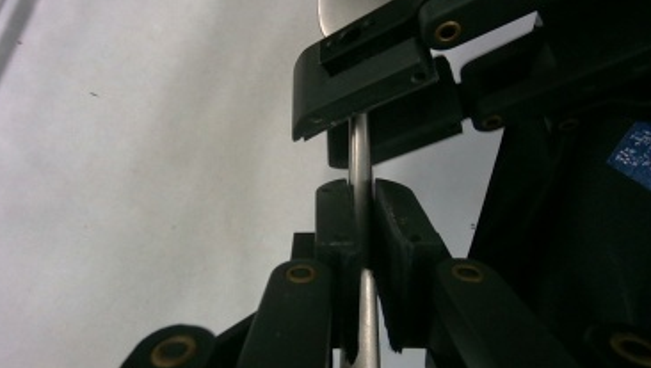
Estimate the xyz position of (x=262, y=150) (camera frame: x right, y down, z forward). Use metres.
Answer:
(-0.031, -0.017, 0.190)

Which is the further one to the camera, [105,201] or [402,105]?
[105,201]

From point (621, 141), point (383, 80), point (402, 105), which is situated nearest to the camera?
point (383, 80)

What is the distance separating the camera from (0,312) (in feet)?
0.551

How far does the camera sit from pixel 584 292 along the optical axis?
226 mm

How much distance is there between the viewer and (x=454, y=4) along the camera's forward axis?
80mm

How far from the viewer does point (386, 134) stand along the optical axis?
10.1 cm

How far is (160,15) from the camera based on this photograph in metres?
0.188

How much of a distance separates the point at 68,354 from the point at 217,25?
0.167 m

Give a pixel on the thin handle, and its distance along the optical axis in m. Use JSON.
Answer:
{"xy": [358, 160], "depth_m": 0.092}

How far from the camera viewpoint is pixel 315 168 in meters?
0.193

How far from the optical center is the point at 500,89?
0.111 meters

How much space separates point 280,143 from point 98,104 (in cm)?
8.6

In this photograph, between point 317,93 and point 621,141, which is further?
point 621,141

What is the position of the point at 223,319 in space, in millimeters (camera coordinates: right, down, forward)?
(-48, 63, 181)

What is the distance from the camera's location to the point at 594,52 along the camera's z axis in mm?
93

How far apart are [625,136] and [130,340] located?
12.11 inches

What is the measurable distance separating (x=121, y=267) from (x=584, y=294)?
25.3cm
